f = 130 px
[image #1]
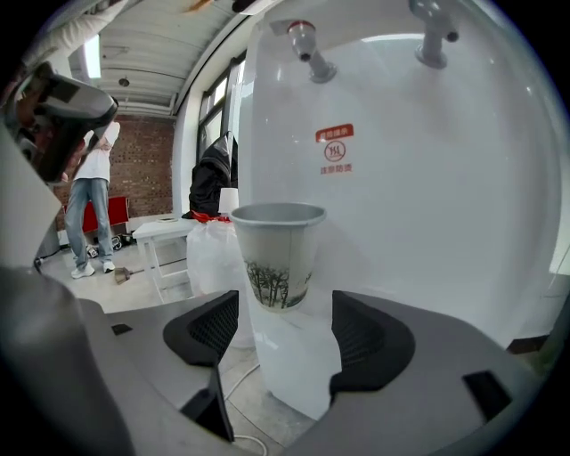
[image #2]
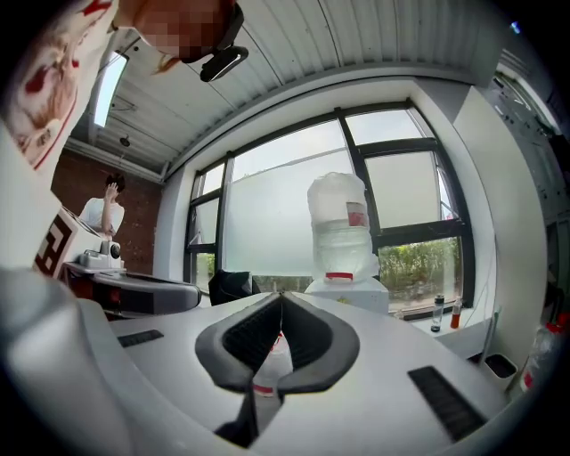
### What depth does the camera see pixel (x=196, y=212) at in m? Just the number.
2.18

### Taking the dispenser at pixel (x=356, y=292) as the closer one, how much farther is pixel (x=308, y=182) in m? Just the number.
0.98

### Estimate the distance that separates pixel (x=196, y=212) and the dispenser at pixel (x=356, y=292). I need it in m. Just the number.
2.60

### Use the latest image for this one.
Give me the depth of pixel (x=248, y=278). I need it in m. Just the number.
0.85

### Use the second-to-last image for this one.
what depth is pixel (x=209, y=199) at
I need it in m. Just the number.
0.49

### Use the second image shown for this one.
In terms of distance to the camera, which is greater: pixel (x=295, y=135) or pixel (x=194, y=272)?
pixel (x=194, y=272)

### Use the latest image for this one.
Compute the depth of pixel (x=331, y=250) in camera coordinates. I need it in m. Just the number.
0.51

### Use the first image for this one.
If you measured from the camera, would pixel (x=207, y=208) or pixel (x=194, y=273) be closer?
pixel (x=194, y=273)

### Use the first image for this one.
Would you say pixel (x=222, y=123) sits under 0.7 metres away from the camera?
No

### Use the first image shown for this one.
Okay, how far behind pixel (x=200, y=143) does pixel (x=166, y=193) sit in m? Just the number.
0.50

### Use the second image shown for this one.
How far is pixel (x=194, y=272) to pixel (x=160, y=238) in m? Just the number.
1.00

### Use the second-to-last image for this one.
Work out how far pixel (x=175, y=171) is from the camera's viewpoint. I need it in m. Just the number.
1.96

